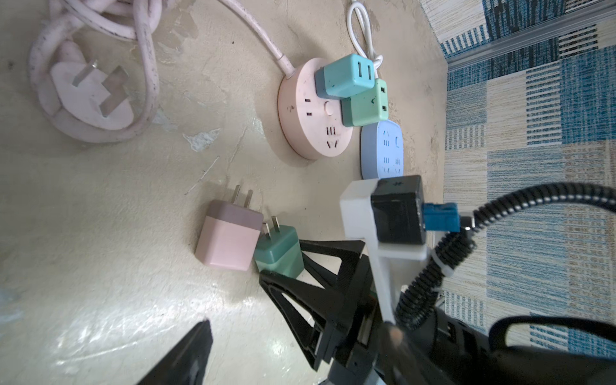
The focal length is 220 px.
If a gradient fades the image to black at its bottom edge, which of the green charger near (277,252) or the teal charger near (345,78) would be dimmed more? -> The green charger.
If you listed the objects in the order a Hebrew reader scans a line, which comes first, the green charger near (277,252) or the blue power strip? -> The blue power strip.
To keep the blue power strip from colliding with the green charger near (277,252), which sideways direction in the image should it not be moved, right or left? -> Left.
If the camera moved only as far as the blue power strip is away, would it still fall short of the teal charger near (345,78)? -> No.
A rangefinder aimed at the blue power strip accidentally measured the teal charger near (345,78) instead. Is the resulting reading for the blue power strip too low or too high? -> Too low.
